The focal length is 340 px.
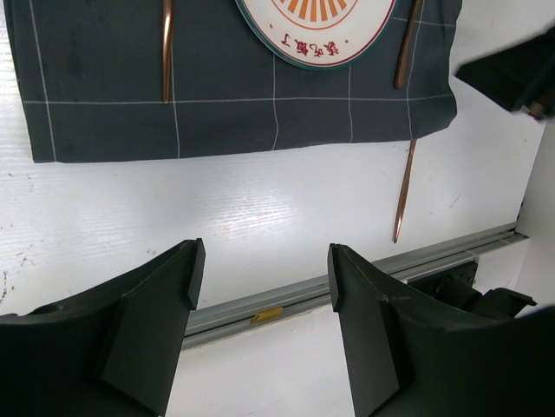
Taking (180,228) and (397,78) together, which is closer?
(180,228)

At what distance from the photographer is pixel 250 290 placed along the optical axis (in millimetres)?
416

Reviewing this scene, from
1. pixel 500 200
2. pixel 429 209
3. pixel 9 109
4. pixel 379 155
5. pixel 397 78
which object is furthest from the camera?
pixel 500 200

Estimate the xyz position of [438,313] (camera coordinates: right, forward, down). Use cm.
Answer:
(3.5, 7.5, 2.2)

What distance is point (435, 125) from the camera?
0.450m

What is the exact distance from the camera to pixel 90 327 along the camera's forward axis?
68 mm

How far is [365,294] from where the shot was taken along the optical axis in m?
0.097

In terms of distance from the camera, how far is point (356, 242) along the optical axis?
18.92 inches

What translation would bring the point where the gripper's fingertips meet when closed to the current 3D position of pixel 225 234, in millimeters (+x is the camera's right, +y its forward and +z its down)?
(-50, 224, 9)

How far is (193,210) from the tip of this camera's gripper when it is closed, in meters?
0.212

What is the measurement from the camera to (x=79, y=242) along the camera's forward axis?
11.92 inches

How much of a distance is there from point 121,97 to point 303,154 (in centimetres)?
19.3

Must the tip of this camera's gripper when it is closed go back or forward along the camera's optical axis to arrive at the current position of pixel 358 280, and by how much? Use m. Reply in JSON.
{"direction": "back", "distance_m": 0.044}

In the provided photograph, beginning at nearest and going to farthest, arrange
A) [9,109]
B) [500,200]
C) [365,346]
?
[365,346] → [9,109] → [500,200]

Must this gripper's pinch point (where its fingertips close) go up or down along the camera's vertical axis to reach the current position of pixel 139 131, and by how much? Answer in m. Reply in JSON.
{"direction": "up", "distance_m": 0.085}

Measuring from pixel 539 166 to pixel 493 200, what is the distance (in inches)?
5.64

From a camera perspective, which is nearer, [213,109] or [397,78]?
[213,109]

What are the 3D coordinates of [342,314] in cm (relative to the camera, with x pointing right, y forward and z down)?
(2.5, 13.0, 3.9)

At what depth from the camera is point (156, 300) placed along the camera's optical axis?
10.3cm

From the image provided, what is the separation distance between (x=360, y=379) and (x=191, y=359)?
0.344 meters

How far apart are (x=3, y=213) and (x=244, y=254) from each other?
225mm

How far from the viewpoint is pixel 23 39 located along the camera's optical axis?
0.236m

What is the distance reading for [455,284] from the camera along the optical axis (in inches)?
23.37

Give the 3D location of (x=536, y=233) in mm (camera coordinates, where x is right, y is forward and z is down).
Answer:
(557, 725, 46)

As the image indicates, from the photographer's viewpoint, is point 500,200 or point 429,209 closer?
point 429,209

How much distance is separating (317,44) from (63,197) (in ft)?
0.902
